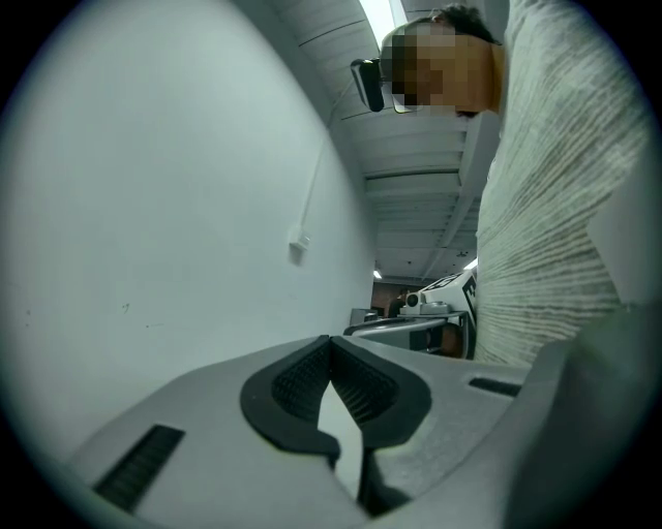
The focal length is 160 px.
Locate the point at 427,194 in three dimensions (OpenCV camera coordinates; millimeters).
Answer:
(1334, -951, 1845)

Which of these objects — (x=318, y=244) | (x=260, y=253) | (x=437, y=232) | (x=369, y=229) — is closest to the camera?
(x=260, y=253)

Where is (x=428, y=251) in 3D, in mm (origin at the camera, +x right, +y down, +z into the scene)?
(2327, -286, 3346)

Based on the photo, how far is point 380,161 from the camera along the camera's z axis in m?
1.48

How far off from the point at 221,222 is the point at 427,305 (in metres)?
0.52

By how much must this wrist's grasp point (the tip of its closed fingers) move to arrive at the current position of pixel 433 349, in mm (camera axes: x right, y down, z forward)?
(99, 36, 23)

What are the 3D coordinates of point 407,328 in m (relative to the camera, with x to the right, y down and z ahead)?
(0.070, 0.060, 0.130)

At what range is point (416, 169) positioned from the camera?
1.46 m

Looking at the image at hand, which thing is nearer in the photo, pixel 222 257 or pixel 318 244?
pixel 222 257

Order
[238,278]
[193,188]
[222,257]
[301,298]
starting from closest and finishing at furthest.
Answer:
[193,188], [222,257], [238,278], [301,298]

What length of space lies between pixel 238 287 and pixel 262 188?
357 millimetres

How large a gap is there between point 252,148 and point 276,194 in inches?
7.68

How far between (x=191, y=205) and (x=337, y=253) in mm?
922

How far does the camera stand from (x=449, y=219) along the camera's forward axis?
223.3 cm

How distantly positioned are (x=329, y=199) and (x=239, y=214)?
2.161 ft

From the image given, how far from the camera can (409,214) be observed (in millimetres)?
2376

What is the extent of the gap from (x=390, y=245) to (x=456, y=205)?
5.966 ft

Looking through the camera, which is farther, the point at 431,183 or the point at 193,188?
the point at 431,183

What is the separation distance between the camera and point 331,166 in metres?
0.97

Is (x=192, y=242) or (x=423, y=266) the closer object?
(x=192, y=242)

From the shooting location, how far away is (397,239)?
327.4cm

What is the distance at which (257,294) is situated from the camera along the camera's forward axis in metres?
0.52

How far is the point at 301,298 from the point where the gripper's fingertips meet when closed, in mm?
684

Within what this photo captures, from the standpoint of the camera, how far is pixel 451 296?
6.24 inches

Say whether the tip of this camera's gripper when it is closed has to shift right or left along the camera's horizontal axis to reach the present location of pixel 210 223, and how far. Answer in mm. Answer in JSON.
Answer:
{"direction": "left", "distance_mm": 338}

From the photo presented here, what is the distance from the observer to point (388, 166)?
4.984ft

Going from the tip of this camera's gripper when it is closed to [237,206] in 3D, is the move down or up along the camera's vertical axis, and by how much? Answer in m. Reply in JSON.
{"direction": "up", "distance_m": 0.233}
